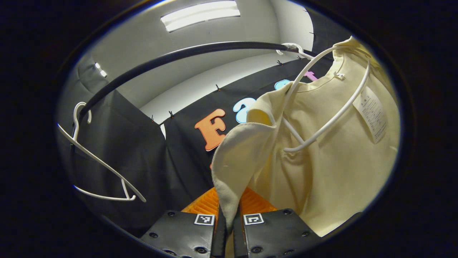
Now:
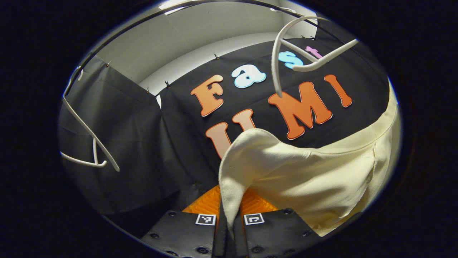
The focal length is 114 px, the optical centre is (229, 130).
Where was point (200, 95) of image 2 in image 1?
[203, 129]
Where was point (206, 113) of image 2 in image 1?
[210, 148]
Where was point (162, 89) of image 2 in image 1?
[166, 118]
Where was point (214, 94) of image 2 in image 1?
[217, 130]
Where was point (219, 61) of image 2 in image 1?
[220, 93]
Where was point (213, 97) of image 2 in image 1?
[216, 132]
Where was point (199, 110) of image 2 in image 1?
[204, 145]
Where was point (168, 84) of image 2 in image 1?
[172, 114]
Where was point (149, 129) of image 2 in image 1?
[156, 159]
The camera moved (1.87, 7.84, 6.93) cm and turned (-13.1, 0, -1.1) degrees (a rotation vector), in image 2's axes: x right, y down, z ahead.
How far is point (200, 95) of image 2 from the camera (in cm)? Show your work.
Same point in image 1: (203, 129)
Lens distortion: too large to triangulate
Estimated depth ≈ 80.0 cm
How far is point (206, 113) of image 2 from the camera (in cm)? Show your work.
Same point in image 1: (210, 148)
Lens distortion: small
Without the rotation = (210, 148) rotated by (13.1, 0, 1.1) degrees = (210, 121)
Shift in y = 121 - 113 = 8 px, too small to triangulate
Estimated depth ≈ 74.5 cm
